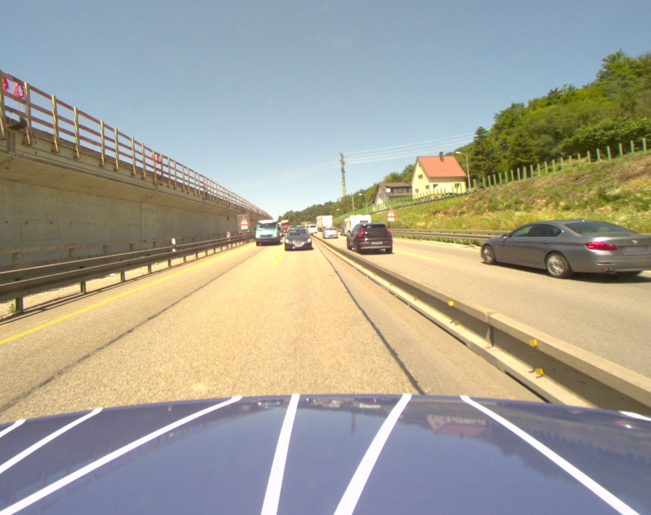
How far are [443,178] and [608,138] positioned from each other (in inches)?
1408

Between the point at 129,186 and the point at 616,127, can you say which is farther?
the point at 616,127

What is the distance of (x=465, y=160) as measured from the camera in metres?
76.8

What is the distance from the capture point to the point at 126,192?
1575 centimetres

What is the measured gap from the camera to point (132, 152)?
15.4 m

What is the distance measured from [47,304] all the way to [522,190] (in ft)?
108

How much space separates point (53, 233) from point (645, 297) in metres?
17.3

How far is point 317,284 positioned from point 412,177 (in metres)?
69.4

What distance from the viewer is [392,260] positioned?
14908 millimetres

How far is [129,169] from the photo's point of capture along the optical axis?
15.4 metres

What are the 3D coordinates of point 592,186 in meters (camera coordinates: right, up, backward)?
(17.64, 4.87, -23.45)

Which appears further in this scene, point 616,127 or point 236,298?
point 616,127

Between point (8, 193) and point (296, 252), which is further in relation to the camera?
point (296, 252)

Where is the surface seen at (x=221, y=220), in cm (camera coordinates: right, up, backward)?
(-1273, 440, -3825)

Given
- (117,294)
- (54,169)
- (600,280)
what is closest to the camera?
(600,280)

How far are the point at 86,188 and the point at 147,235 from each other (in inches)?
262

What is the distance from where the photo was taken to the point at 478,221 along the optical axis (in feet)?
84.9

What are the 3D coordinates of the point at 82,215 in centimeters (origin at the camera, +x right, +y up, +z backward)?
(-1061, 180, -1325)

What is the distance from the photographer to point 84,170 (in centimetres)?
1189

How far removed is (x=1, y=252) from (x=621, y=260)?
16121mm

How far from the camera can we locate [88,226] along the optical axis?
13.7m

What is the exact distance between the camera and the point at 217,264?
15514mm

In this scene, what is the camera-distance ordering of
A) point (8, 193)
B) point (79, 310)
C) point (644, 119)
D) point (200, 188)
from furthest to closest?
point (644, 119), point (200, 188), point (8, 193), point (79, 310)
